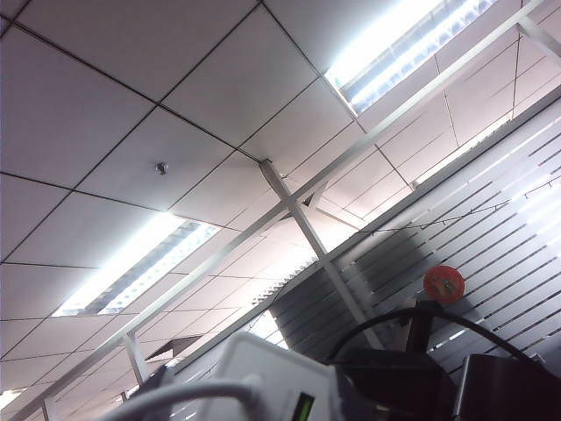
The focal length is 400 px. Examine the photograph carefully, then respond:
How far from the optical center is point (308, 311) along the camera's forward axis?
2.004 metres

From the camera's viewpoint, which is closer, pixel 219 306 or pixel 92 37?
pixel 92 37

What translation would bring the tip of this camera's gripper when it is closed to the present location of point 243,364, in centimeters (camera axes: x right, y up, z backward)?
(-0.5, -1.1, -3.2)

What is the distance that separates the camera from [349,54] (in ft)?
6.196

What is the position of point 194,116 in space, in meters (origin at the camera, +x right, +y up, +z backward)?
(-0.407, 0.413, -1.725)

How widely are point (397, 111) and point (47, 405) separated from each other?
284.3cm

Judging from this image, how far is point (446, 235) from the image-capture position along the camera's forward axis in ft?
5.862

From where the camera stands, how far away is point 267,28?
1554 millimetres

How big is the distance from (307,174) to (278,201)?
27.6 cm

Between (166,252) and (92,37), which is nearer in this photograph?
(92,37)

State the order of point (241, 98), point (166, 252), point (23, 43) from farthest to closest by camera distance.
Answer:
point (166, 252) → point (241, 98) → point (23, 43)

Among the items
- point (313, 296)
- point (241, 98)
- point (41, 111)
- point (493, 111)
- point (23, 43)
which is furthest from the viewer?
point (493, 111)

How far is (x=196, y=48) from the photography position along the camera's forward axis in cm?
147.1

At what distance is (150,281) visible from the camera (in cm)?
269.5

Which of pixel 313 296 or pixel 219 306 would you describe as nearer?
pixel 313 296

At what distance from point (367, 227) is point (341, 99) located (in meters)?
0.703

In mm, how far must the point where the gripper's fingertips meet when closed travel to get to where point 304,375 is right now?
39

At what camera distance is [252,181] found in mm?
2344

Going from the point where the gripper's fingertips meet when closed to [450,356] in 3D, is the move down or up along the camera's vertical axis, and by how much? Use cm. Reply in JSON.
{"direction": "down", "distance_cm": 56.7}

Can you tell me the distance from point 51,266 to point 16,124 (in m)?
0.957

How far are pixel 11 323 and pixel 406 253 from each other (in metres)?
2.227

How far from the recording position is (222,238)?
8.832ft

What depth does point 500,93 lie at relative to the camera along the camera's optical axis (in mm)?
2972

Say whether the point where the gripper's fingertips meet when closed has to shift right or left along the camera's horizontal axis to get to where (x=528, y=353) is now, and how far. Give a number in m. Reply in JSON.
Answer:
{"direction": "right", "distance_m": 0.935}

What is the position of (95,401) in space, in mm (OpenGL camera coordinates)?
(-1751, -1729, -3645)

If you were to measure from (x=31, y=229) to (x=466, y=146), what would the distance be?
3.227m

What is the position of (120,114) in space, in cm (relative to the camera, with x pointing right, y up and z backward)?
(-64.4, 37.3, -153.7)
